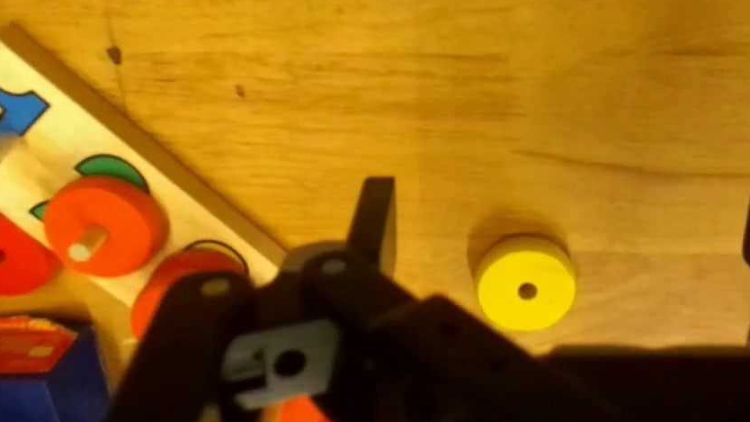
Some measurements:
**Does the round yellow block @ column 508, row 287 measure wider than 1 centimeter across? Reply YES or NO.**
YES

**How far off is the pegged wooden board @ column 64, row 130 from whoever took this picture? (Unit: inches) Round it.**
I'd estimate 9 inches.

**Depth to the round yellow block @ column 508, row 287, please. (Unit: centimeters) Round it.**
Somewhere near 24 centimeters.

